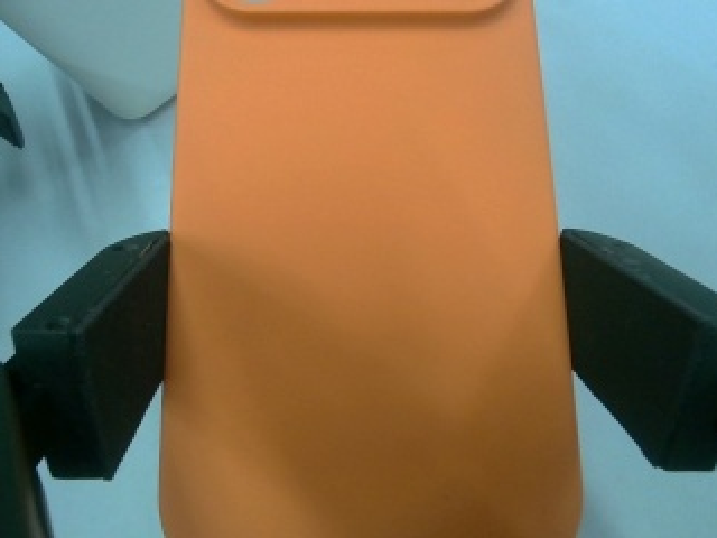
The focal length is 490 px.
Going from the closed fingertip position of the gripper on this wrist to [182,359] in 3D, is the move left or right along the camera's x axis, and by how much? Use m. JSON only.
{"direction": "left", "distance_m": 0.031}

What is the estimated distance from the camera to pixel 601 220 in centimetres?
18.2

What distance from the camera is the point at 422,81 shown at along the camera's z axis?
0.298 ft

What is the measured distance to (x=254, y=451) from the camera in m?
0.080

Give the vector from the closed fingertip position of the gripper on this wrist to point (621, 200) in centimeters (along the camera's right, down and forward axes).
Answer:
(9.4, -3.1, 7.0)

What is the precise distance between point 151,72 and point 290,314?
219 millimetres

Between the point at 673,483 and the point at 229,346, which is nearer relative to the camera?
the point at 229,346

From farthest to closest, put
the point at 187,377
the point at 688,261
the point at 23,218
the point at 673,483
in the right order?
the point at 23,218 → the point at 688,261 → the point at 673,483 → the point at 187,377

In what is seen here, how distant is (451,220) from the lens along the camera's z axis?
0.087 metres

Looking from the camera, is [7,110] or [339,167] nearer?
[339,167]

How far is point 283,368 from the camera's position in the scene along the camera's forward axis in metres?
0.081

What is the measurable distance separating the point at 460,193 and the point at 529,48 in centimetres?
3.2

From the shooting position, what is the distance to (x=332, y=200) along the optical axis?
3.39 inches

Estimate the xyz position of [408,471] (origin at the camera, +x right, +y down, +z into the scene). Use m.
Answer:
(0.008, 0.033, 0.080)

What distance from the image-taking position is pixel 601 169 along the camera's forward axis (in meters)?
0.189

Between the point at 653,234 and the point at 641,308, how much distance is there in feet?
0.398

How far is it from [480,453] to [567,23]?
8.19 inches

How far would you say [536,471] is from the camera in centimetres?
8.2

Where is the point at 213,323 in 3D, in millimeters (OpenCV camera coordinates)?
(-24, 9, 81)

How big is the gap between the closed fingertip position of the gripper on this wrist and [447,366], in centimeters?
3.4

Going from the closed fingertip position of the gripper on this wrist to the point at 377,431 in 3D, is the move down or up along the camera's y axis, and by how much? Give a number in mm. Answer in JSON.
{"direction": "down", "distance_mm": 20}

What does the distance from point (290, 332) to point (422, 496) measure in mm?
34

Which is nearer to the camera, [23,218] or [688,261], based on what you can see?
[688,261]

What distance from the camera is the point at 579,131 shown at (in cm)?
19.8

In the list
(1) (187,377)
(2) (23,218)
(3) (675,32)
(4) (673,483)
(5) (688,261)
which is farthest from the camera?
(2) (23,218)

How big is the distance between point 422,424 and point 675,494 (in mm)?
110

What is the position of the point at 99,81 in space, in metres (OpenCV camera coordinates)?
(-0.130, -0.094, 0.236)
